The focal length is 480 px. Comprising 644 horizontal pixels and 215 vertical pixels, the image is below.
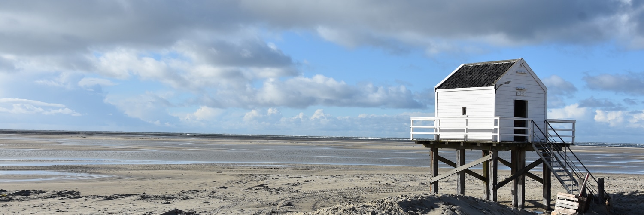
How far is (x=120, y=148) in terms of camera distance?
168 ft

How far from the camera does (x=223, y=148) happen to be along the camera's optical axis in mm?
59938

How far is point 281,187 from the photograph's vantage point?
67.1 ft

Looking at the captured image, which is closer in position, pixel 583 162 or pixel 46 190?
pixel 46 190

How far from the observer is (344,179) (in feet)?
77.2

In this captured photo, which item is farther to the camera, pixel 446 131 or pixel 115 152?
pixel 115 152

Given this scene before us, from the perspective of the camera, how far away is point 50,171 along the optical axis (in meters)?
25.9

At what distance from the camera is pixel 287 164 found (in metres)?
34.5

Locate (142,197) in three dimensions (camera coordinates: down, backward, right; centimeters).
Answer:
(313, -1672, -628)

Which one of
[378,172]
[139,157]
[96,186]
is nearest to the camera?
[96,186]

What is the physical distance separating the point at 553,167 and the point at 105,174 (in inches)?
832

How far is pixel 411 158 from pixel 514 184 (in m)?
26.1

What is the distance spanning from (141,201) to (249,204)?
11.9ft

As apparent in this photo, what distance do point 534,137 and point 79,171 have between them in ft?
75.4

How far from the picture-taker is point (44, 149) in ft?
154

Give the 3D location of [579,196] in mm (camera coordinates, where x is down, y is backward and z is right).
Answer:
(2969, -15938, 8579)

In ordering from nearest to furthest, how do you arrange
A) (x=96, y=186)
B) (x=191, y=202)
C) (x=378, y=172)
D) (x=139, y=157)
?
(x=191, y=202) → (x=96, y=186) → (x=378, y=172) → (x=139, y=157)

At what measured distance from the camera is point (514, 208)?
14617 mm

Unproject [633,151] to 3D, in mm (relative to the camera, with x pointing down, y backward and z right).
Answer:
(7104, -77188, 50279)

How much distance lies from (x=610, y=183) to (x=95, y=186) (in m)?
24.2

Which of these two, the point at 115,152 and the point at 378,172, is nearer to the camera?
the point at 378,172

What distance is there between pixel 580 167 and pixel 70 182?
114 ft

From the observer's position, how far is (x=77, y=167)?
94.2ft
